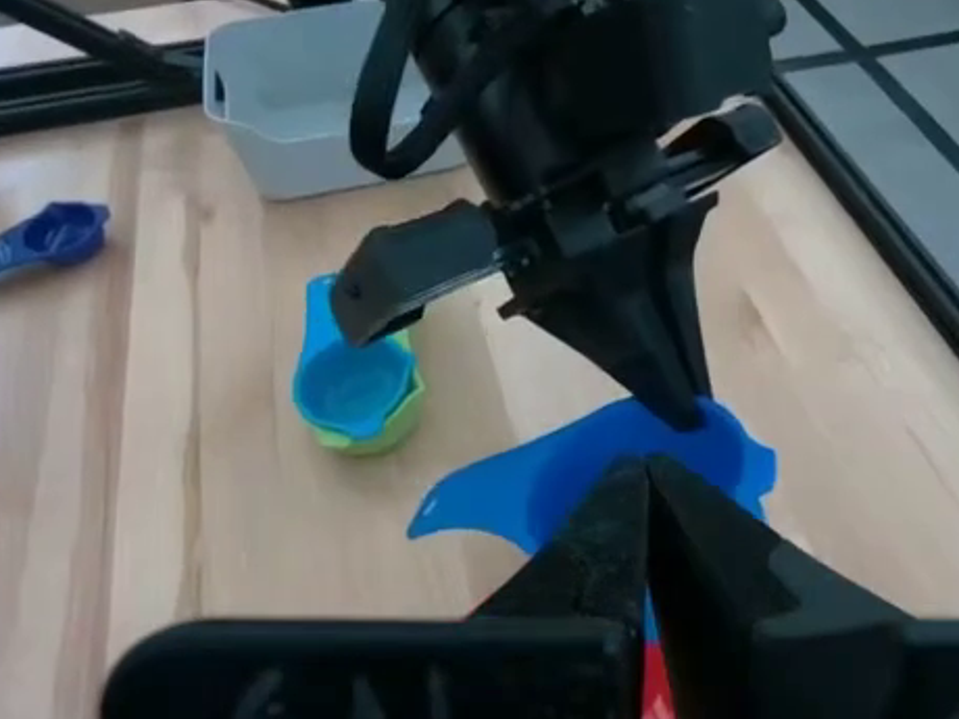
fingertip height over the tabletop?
~26.6 cm

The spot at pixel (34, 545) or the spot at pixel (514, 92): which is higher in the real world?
the spot at pixel (514, 92)

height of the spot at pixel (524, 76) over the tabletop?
~24.7 cm

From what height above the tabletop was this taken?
~36.7 cm

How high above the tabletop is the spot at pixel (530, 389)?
~0.0 cm

